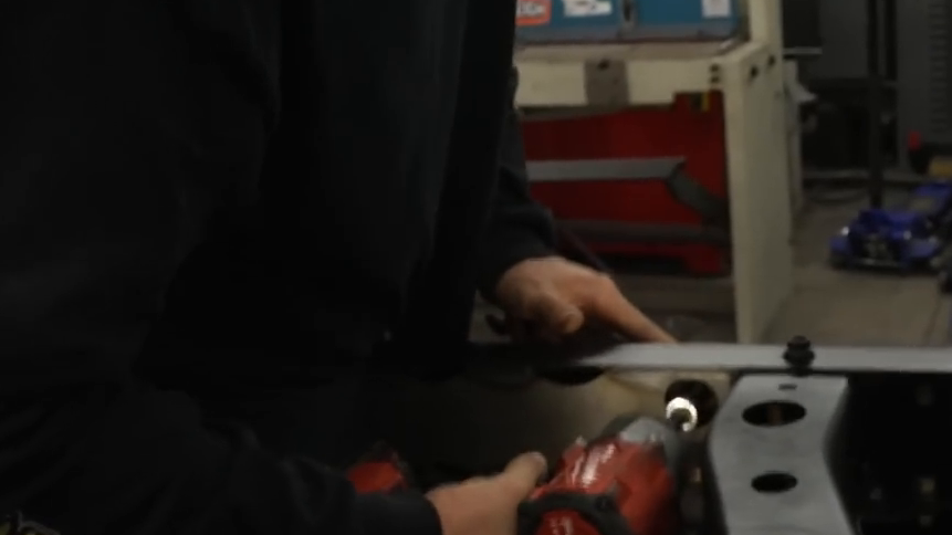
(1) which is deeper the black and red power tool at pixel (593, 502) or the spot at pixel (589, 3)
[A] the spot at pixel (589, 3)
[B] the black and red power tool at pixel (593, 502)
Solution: A
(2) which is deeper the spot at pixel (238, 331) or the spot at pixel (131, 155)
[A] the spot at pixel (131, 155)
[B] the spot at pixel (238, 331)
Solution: B
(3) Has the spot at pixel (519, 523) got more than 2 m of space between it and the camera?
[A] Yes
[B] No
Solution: B
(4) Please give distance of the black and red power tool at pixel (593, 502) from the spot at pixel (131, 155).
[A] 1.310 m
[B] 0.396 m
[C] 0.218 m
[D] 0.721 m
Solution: B
